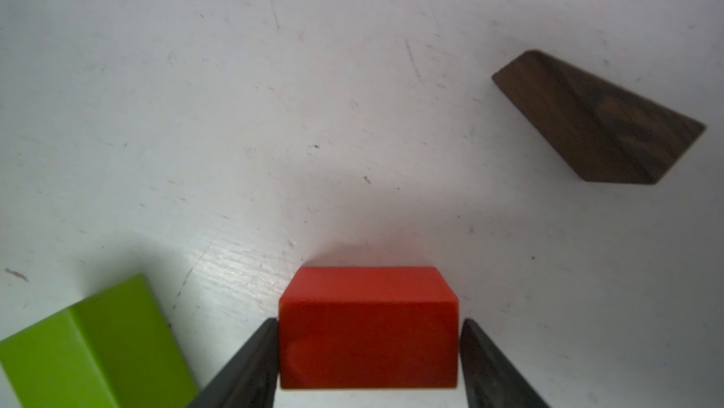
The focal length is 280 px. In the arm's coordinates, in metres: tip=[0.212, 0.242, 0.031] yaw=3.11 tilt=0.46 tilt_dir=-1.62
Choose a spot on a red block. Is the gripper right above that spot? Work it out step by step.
Red block: pixel (369, 323)
Where the gripper would land: (366, 335)
Gap right in the picture ≈ 0.001 m
Gap up in the picture ≈ 0.008 m
Picture right, in the arm's axes = (cos(yaw), sin(yaw)) = (cos(3.11), sin(3.11)) = (-1.000, 0.032)
Picture up, in the arm's axes = (-sin(yaw), cos(yaw)) = (-0.032, -1.000)
Move = gap right · picture right + gap up · picture up = 0.001 · (-1.000, 0.032) + 0.008 · (-0.032, -1.000) = (-0.001, -0.008) m
Target = tip + move = (0.212, 0.242) + (-0.001, -0.008) = (0.211, 0.234) m
Length of the move = √((-0.001)² + (-0.008)²) = 0.008 m
Lined up (within 0.02 m)? 0.008 < 0.02, so yes
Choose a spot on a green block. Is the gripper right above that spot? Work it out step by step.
Green block: pixel (94, 366)
Where the gripper would land: (366, 335)
Gap right in the picture ≈ -0.093 m
Gap up in the picture ≈ -0.010 m
Picture right, in the arm's axes = (cos(yaw), sin(yaw)) = (cos(3.11), sin(3.11)) = (-1.000, 0.032)
Picture up, in the arm's axes = (-sin(yaw), cos(yaw)) = (-0.032, -1.000)
Move = gap right · picture right + gap up · picture up = -0.093 · (-1.000, 0.032) + (-0.010) · (-0.032, -1.000) = (0.093, 0.007) m
Target = tip + move = (0.212, 0.242) + (0.093, 0.007) = (0.305, 0.249) m
Length of the move = √(0.093² + 0.007²) = 0.093 m
Lined up (within 0.02 m)? 0.093 ≥ 0.02, so no
